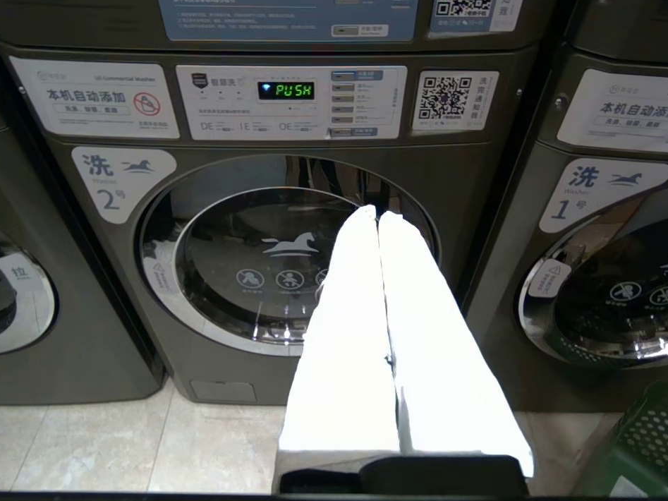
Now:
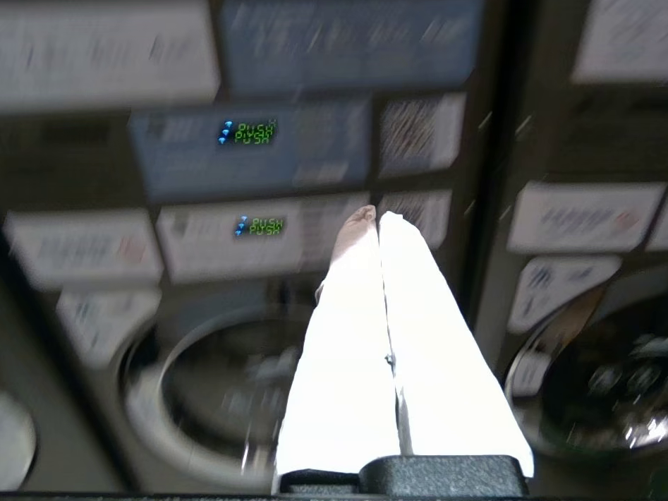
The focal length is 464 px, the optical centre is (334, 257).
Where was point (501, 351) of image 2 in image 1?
[524, 253]
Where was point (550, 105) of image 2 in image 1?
out of view
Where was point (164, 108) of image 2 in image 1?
out of view
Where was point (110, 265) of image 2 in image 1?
[124, 119]
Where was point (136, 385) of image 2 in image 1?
[151, 253]
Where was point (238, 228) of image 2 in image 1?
[263, 88]
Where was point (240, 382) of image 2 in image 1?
[254, 260]
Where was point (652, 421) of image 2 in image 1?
[661, 339]
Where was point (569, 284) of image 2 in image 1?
[613, 188]
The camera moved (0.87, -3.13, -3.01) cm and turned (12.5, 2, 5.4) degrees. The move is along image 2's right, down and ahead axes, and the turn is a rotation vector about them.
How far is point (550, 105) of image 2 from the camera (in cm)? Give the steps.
Match in image 1: out of view, so can't triangulate
Depth ≈ 57.1 cm
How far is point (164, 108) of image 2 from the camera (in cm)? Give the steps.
Match in image 1: out of view, so can't triangulate
Depth ≈ 51.7 cm
